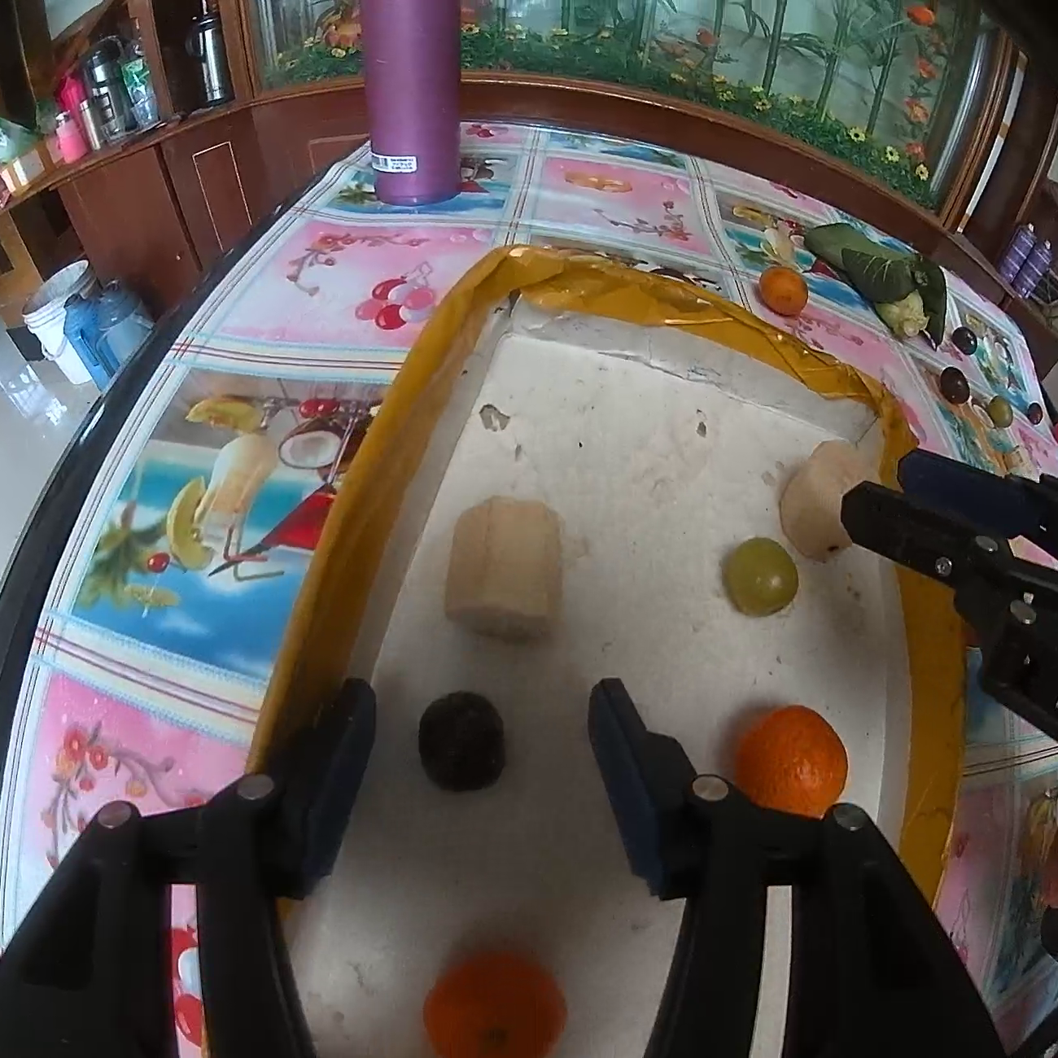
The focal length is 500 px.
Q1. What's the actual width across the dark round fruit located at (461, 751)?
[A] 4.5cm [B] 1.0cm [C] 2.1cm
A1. C

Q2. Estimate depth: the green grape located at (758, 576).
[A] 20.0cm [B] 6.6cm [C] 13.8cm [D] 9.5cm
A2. C

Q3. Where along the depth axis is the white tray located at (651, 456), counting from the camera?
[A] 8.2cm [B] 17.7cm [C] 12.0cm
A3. B

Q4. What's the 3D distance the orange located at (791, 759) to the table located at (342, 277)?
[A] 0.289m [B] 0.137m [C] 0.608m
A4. A

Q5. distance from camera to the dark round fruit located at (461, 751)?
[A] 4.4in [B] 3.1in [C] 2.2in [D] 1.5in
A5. A

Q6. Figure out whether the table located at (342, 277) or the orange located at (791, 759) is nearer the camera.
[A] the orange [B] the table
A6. A

